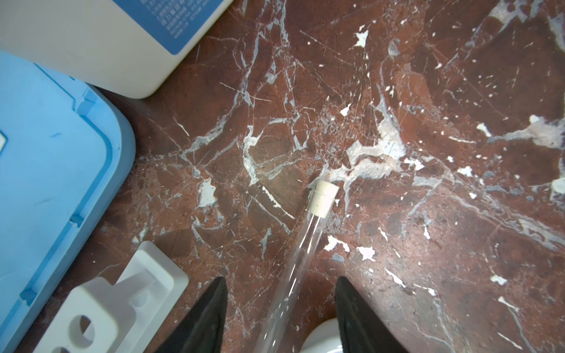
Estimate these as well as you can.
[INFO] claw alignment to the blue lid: Left: 7.0 inches, then up: 1.1 inches
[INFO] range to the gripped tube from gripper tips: 2.1 inches
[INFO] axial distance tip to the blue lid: 3.8 inches
